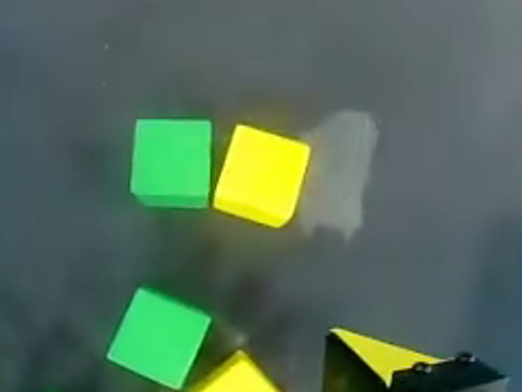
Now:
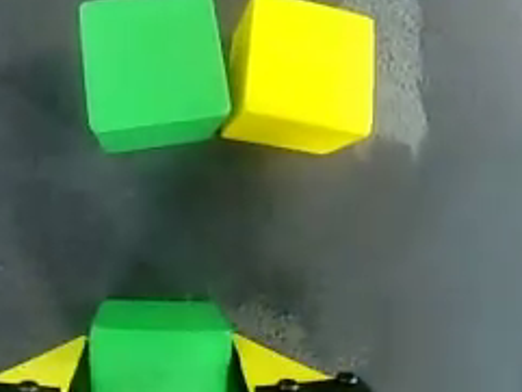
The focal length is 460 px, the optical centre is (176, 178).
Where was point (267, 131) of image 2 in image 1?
[238, 208]
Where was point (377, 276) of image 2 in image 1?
[304, 315]
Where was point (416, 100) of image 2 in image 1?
[357, 201]
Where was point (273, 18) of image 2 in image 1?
[244, 143]
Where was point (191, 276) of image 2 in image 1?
[180, 290]
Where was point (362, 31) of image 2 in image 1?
[300, 156]
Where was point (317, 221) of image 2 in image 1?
[267, 271]
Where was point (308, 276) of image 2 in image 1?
[255, 305]
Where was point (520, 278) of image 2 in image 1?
[428, 343]
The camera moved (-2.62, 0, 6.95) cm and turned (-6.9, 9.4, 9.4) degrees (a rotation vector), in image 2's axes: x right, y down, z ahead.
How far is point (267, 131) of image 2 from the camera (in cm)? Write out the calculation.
Match in image 1: (238, 208)
Lens distortion: small
Corrected for the turn = (238, 208) rotated by (6.9, -9.4, -9.4) degrees = (162, 148)
Shift in x = 162 - 267 = -105 px
Pixels from centre = 162 - 176 = -14 px
Depth = (focal length × move right - pixels from centre × move ahead) / shift = (460 × (-2.62) - (-14) × 6.95) / (-105) = (-1205.2 - (-97.3)) / (-105) = -1107.9 / (-105) = 10.6 cm
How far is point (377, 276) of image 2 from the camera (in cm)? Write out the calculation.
Match in image 1: (304, 315)
Lens distortion: too large to triangulate
Depth by eye ≈ 11.4 cm
